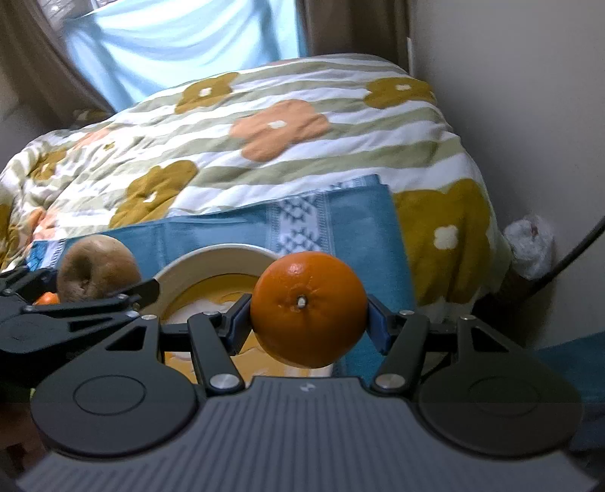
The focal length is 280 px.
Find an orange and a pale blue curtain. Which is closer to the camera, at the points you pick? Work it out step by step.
Orange: pixel (308, 310), depth ~ 11.0 cm
Pale blue curtain: pixel (182, 49), depth ~ 116.9 cm
Comparison: 11.0 < 116.9
Closer: orange
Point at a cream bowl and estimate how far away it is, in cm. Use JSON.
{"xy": [212, 254], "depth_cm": 27.3}
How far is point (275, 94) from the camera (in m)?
0.880
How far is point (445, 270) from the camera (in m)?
0.465
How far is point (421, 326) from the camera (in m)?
0.084
